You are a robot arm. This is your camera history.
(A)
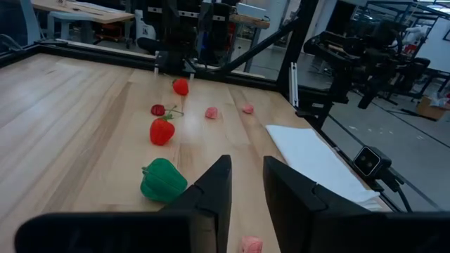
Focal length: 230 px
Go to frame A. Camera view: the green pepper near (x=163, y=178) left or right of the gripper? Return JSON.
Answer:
{"estimate": "left"}
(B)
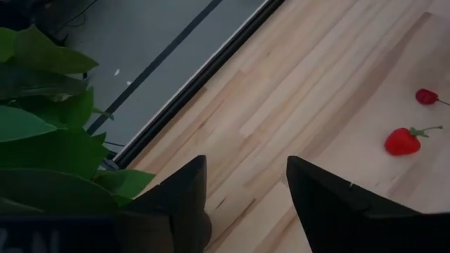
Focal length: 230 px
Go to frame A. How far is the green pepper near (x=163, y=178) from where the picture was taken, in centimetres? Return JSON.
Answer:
{"estimate_cm": 26.1}
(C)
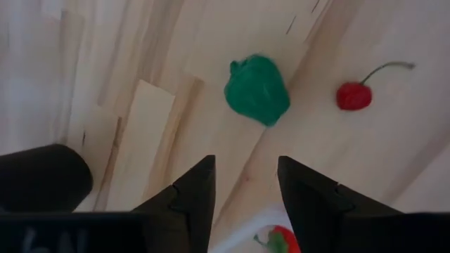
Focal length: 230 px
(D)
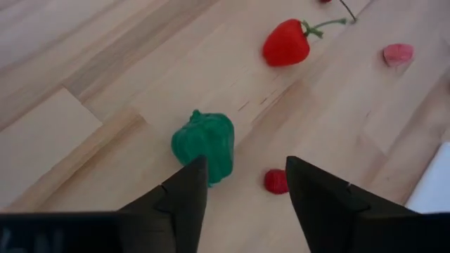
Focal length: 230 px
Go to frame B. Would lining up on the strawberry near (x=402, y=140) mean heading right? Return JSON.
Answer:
{"estimate": true}
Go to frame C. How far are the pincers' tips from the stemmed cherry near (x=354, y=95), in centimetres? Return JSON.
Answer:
{"estimate_cm": 12.3}
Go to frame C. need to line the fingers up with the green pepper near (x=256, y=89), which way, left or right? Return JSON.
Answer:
{"estimate": "right"}
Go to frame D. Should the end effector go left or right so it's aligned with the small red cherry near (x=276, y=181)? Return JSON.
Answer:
{"estimate": "right"}
